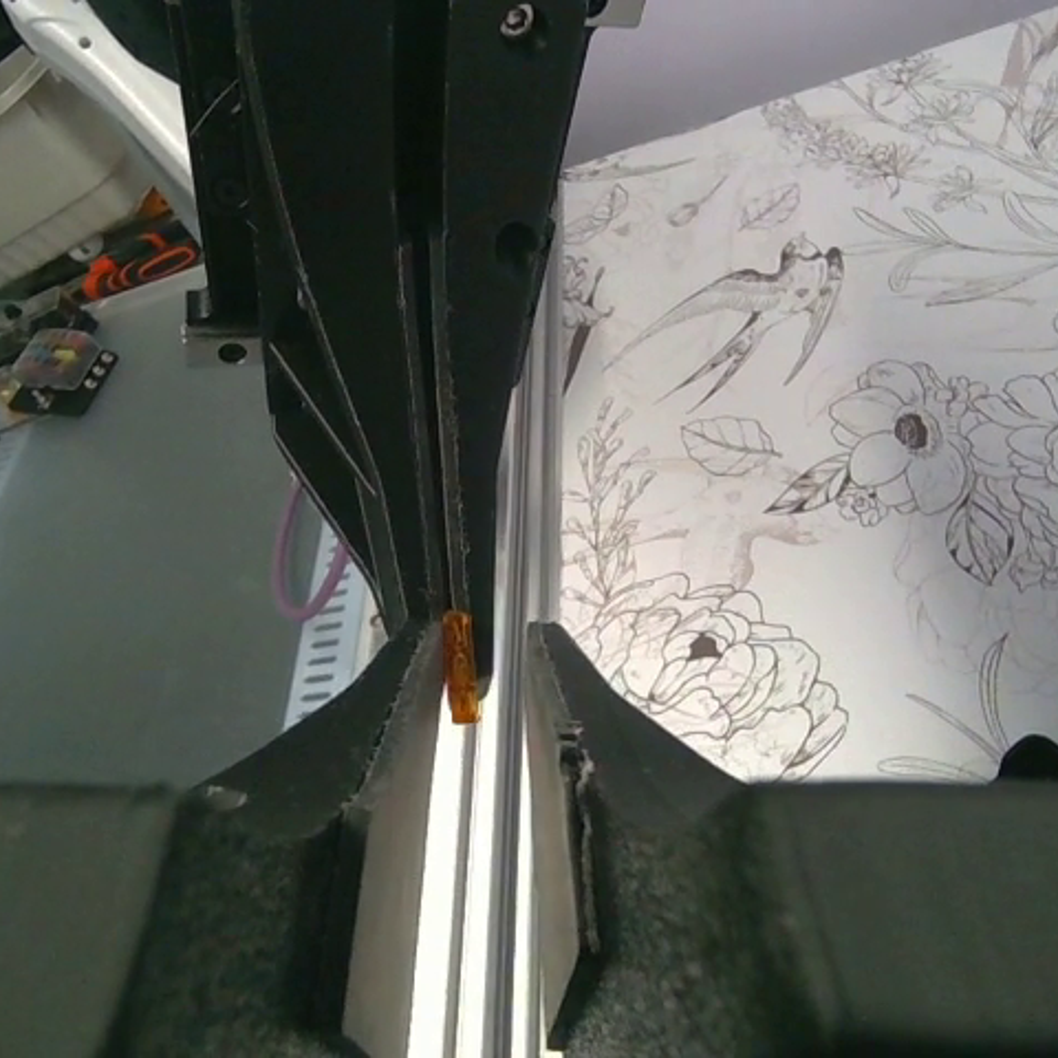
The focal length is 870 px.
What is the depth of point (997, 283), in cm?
46.2
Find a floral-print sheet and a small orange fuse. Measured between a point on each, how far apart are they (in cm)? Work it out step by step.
Floral-print sheet: at (880, 320), depth ≈ 47.9 cm
Small orange fuse: at (459, 666), depth ≈ 15.0 cm
Gap in the image plane ≈ 26.2 cm
Depth gap = 47.9 - 15.0 = 32.9 cm
Straight-line distance = √(gap in the image plane² + depth gap²) = √(26.2² + 32.9²) = 42.1 cm
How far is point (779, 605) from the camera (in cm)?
40.9
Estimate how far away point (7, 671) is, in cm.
60.3
